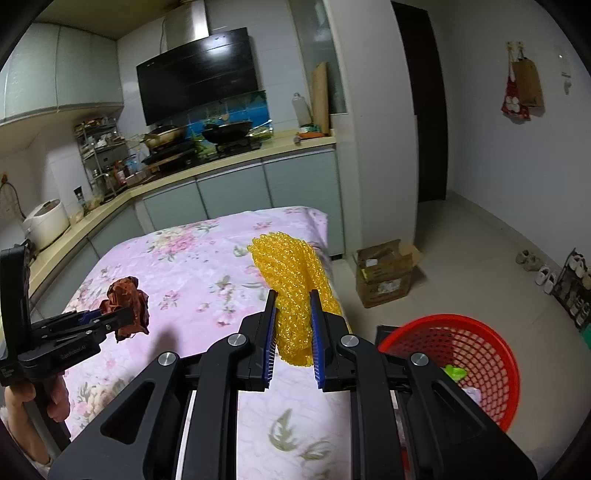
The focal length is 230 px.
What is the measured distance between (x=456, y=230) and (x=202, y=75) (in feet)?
7.194

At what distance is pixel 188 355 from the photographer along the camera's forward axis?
0.246 meters

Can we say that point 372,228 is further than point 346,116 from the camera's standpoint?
Yes

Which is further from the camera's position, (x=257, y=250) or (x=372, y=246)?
(x=372, y=246)

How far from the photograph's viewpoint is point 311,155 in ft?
3.617

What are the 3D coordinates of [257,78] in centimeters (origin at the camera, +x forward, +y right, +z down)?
(128.4, -25.6, -116.2)

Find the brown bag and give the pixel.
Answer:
(127,301)

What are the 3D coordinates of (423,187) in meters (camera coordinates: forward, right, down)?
(1.928, 1.270, -0.540)

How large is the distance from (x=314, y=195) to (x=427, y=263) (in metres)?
0.828

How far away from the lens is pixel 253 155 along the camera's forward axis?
1.073m

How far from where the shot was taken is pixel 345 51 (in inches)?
24.93

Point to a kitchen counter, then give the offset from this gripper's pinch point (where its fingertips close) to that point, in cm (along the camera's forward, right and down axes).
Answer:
(210,165), offset (93.5, -42.7, -43.4)

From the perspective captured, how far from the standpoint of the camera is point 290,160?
3.622ft

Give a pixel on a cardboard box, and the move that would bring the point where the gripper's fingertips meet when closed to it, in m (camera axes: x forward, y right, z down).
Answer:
(386, 273), offset (0.861, 0.431, 0.106)

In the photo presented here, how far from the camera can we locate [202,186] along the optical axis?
1.108m

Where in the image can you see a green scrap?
(455, 371)

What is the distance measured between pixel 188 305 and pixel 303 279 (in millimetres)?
285

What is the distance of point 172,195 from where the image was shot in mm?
1101

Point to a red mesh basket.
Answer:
[458,347]

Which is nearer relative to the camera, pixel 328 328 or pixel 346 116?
pixel 328 328

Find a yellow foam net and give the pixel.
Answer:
[291, 280]

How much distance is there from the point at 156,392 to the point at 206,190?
1197mm

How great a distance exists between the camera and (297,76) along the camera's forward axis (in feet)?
4.315
